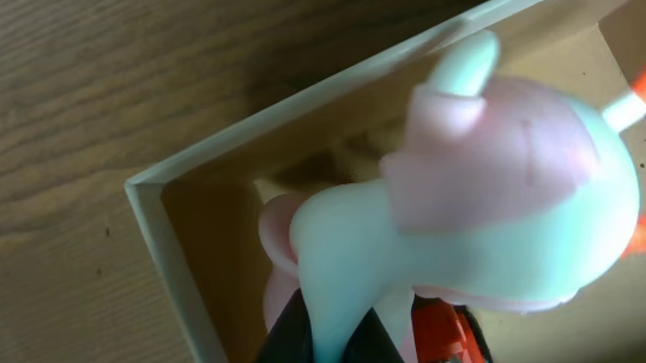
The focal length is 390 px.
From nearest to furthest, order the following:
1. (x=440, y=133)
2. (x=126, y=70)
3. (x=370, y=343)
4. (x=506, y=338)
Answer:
(x=370, y=343)
(x=440, y=133)
(x=506, y=338)
(x=126, y=70)

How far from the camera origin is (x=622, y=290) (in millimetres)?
176

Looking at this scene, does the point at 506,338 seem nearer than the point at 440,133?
No

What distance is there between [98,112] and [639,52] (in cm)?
26.4

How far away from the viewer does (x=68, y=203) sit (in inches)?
8.41

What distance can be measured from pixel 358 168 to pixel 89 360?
0.179 metres

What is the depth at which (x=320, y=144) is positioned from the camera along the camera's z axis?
0.611 feet

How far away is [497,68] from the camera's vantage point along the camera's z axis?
0.600 ft

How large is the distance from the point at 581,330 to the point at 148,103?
241 mm

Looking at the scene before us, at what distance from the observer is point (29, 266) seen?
0.711 ft

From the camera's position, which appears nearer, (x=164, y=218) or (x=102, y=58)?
(x=164, y=218)

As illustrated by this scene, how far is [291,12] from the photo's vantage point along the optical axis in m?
0.197

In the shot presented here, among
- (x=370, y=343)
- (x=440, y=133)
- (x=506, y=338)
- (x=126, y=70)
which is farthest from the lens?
(x=126, y=70)

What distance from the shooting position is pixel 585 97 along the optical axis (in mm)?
178

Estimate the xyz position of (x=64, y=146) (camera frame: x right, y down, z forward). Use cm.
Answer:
(-14.4, -1.9, 21.4)

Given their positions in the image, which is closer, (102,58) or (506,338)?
(506,338)

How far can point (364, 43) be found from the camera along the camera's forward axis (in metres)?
0.193

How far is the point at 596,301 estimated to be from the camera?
0.178 metres

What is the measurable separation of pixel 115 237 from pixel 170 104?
78 millimetres

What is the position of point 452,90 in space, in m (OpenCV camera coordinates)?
(0.033, -0.023, 0.099)

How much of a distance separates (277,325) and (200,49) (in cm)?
17.0

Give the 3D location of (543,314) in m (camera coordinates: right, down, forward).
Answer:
(0.102, 0.062, 0.180)
